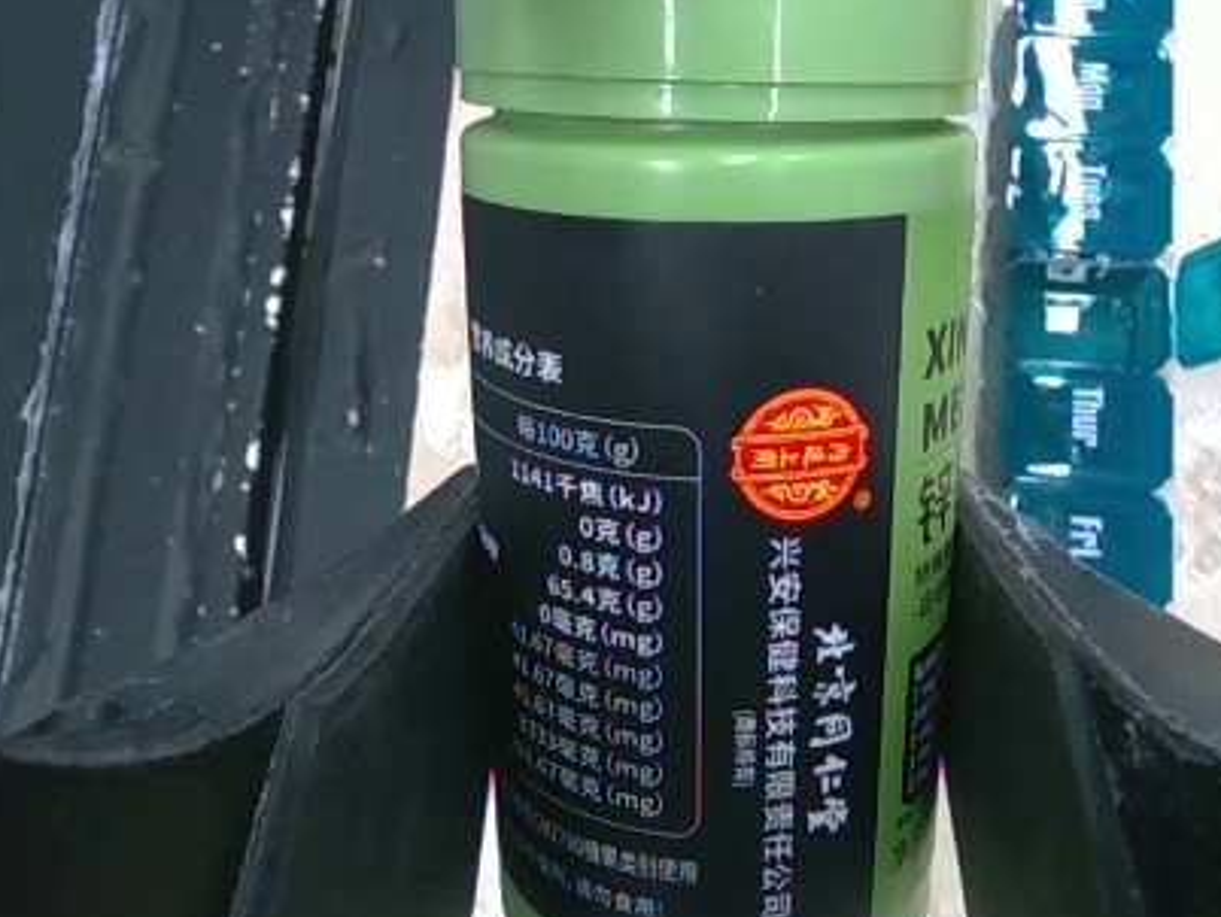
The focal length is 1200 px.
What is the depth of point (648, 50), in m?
0.091
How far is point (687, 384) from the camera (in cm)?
9.8
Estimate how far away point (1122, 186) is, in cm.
29.3
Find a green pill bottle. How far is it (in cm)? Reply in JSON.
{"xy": [718, 165], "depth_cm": 9.3}
